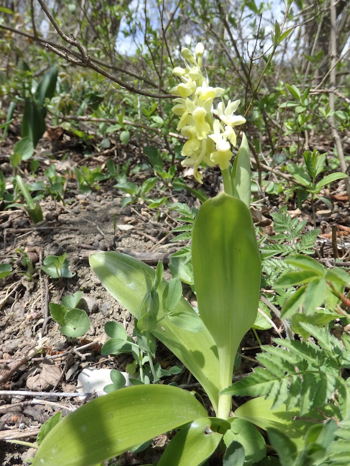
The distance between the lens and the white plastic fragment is 25.7cm.
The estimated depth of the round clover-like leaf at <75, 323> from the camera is 27.3cm.
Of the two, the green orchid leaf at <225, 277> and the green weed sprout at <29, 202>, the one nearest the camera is the green orchid leaf.
